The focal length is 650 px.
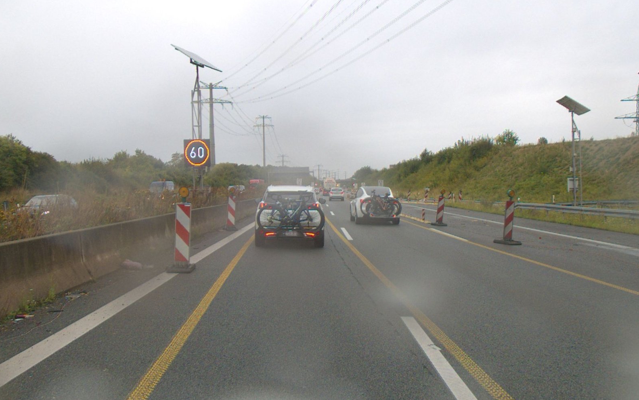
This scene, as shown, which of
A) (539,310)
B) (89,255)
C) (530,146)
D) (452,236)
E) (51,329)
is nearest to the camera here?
(51,329)

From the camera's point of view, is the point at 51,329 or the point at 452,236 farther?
the point at 452,236

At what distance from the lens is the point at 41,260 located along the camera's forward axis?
8.60 metres

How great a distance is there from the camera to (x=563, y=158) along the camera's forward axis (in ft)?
228

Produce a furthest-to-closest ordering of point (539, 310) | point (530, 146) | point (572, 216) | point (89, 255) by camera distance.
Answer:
1. point (530, 146)
2. point (572, 216)
3. point (89, 255)
4. point (539, 310)

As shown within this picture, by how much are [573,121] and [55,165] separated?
191 ft

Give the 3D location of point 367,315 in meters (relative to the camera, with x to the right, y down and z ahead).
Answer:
(0.58, 1.34, 8.00)

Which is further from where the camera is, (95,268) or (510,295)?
(95,268)

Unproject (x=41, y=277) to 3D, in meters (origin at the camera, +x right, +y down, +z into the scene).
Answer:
(-3.65, 0.97, 8.48)

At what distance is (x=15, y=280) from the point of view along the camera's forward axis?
7781 millimetres

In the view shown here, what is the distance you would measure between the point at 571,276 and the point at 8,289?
9020 millimetres

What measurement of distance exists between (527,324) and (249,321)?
10.5ft

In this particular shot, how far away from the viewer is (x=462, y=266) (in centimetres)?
1304

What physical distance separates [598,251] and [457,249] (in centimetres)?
344

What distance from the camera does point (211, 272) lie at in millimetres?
11889

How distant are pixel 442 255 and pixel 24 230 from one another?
9290mm

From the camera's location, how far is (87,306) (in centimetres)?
839

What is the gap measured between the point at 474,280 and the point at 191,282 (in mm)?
4722

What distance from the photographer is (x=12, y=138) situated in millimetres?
75000

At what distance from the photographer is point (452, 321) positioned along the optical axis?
7738mm

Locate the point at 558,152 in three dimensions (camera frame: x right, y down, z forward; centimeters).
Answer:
(2616, -498, 7208)

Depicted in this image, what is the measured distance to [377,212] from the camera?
26.9 metres

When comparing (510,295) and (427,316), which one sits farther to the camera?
(510,295)
